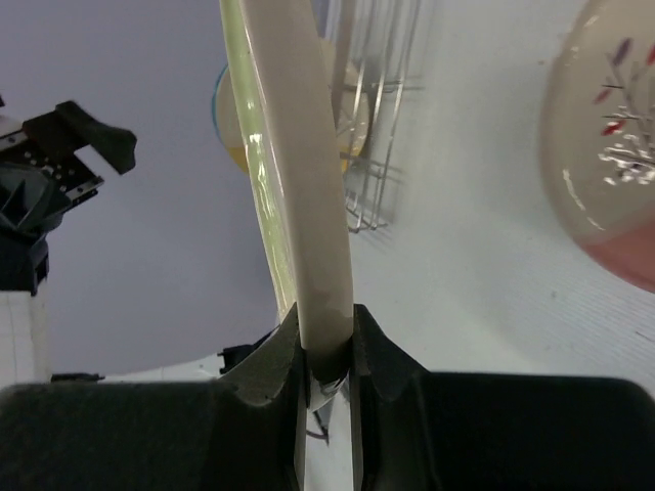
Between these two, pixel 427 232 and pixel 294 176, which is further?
pixel 427 232

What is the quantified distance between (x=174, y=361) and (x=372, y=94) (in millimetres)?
769

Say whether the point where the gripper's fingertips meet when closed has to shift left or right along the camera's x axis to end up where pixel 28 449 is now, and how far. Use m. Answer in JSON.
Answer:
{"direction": "left", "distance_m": 0.022}

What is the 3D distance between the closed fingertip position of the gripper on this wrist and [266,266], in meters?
0.82

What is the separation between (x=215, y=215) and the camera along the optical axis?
87.0 centimetres

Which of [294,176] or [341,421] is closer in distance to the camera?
[294,176]

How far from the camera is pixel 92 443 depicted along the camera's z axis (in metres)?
0.03

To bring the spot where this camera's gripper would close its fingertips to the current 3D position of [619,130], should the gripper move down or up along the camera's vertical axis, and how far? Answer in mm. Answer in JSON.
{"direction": "up", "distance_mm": 93}

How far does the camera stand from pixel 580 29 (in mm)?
269

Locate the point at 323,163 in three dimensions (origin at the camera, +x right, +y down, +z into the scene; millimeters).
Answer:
(-2, -19, 92)

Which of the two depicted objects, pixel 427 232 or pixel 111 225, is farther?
pixel 111 225

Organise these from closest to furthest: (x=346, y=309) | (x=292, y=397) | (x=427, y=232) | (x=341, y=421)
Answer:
1. (x=292, y=397)
2. (x=346, y=309)
3. (x=427, y=232)
4. (x=341, y=421)

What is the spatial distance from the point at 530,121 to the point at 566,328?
15.7 centimetres

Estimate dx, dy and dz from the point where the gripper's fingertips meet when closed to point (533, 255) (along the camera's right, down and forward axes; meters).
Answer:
(0.153, -0.018, 0.152)

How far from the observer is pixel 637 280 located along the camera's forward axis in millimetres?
203

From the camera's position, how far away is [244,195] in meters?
0.88

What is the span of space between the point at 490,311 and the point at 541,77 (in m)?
0.19

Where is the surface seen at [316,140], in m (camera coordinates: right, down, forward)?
(-0.004, -0.024, 0.091)

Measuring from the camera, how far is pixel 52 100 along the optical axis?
70.5 centimetres

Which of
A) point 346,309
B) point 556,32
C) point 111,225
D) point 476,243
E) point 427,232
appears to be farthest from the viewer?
point 111,225

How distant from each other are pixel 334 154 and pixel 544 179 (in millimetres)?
256

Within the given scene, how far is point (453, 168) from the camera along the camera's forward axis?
0.39 m

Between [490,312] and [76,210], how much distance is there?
78.4cm

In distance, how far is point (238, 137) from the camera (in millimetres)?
549

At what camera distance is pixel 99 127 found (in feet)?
1.47

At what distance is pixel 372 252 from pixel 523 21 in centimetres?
31.7

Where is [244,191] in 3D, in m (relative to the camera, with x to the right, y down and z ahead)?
(-0.191, -0.122, 0.871)
